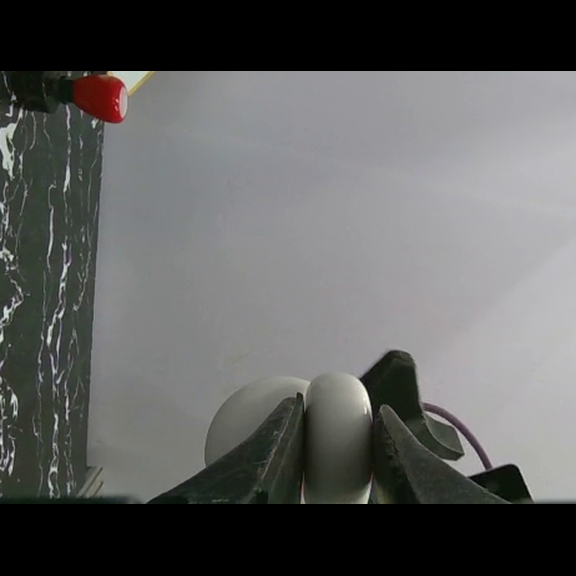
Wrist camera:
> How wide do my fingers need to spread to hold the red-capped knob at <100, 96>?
The width across the red-capped knob at <100, 96> works out to 1.7 inches.
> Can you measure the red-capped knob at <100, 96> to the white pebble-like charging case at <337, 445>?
distance from the red-capped knob at <100, 96> to the white pebble-like charging case at <337, 445> is roughly 15.6 inches
